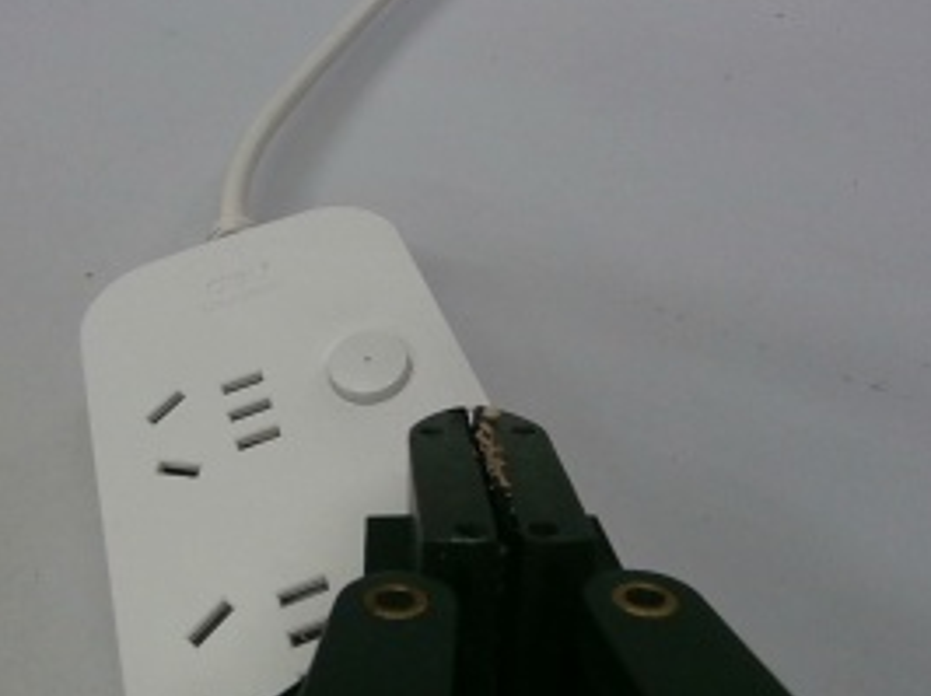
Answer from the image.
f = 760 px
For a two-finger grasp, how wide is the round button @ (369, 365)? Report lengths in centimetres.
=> 1.4 cm.
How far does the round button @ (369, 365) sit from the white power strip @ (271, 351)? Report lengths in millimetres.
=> 20 mm.
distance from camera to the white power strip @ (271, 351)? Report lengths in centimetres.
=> 14.0 cm.
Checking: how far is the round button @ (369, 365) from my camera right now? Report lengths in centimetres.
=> 13.2 cm.
